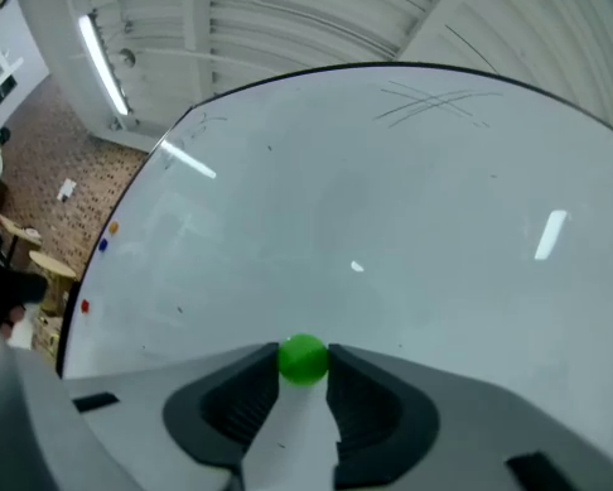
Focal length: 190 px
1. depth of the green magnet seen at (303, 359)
Close to 4.0 inches.
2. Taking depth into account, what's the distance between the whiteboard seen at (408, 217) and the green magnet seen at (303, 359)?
That's roughly 4.9 inches.
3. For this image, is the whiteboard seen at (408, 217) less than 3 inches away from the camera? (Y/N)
N
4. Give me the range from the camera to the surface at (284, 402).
4.2 inches or so.
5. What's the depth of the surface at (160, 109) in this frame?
71.7 inches, roughly.
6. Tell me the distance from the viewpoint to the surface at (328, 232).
About 5.9 inches.
